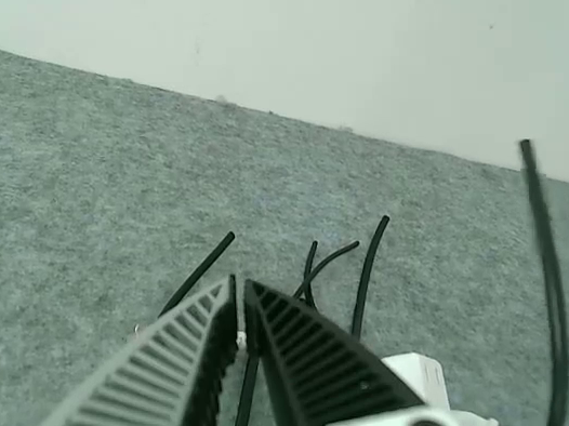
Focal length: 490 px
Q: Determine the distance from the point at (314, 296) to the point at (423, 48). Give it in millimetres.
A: approximately 269 mm
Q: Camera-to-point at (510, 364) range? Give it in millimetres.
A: approximately 308 mm
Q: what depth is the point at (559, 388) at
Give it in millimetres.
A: approximately 307 mm
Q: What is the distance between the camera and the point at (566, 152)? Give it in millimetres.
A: approximately 550 mm
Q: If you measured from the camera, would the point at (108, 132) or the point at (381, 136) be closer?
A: the point at (108, 132)
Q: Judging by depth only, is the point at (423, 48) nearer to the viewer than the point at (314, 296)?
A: no
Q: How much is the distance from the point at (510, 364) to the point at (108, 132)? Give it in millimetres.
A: approximately 310 mm
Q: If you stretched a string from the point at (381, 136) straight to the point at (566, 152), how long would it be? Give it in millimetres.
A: approximately 225 mm
